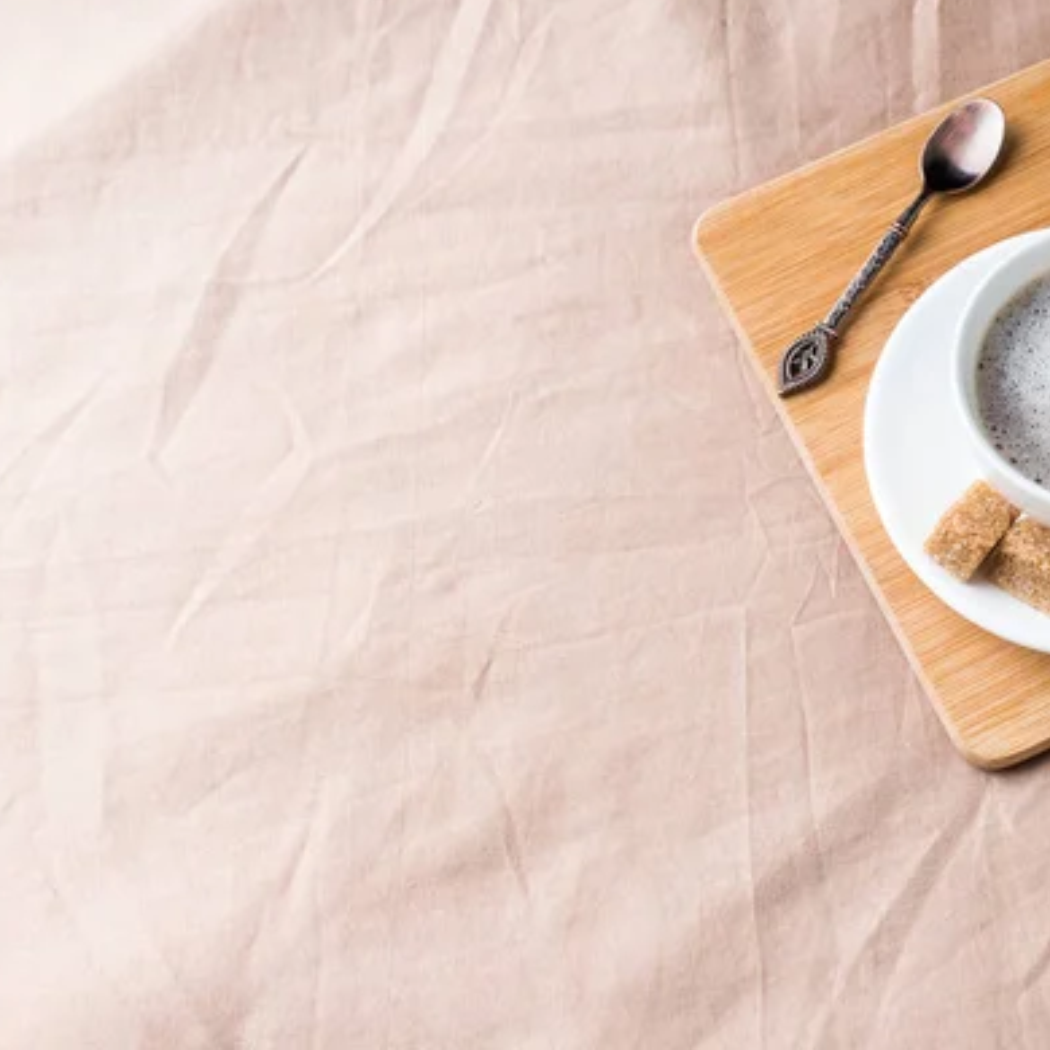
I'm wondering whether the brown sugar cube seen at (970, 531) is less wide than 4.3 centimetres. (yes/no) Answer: yes
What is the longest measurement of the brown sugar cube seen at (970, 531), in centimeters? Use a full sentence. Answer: Lengthwise, the brown sugar cube seen at (970, 531) comes in at around 2.7 centimetres.
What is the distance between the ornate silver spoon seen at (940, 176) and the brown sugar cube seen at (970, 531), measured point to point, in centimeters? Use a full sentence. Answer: Between the ornate silver spoon seen at (940, 176) and the brown sugar cube seen at (970, 531), the distance is 13.8 centimetres.
